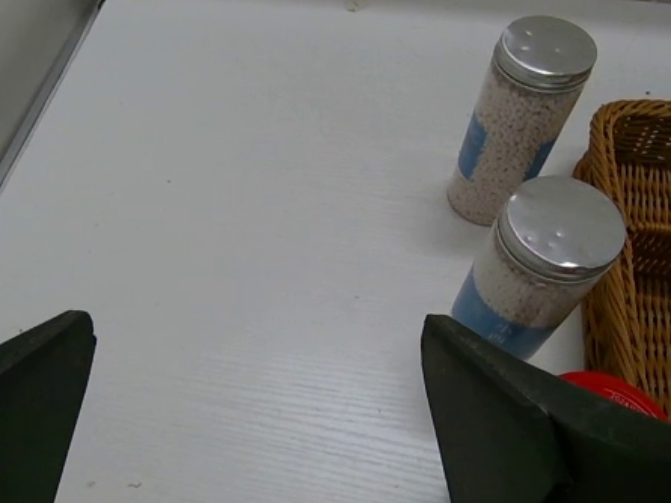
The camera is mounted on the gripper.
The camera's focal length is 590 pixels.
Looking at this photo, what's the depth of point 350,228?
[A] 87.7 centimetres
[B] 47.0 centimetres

B

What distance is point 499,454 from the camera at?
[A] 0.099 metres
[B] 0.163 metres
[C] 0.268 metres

A

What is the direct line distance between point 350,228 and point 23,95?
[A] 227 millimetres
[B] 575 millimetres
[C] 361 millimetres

C

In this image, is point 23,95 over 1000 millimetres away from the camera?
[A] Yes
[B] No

B

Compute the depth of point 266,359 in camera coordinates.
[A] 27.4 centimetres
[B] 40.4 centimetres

B

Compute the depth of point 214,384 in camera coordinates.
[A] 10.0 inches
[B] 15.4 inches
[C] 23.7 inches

B

